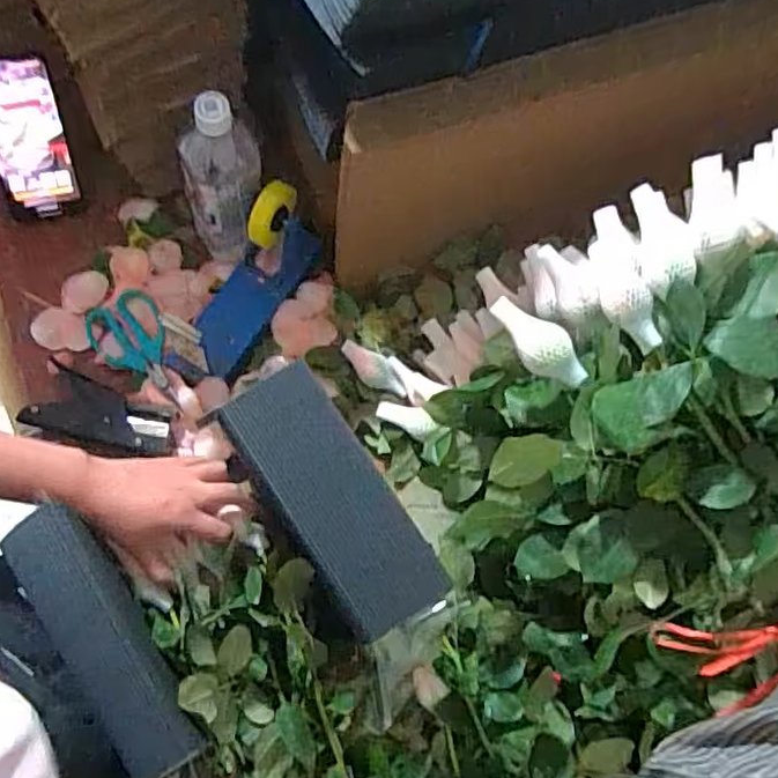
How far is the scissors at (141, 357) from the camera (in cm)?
73.2
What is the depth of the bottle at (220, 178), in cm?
67.7
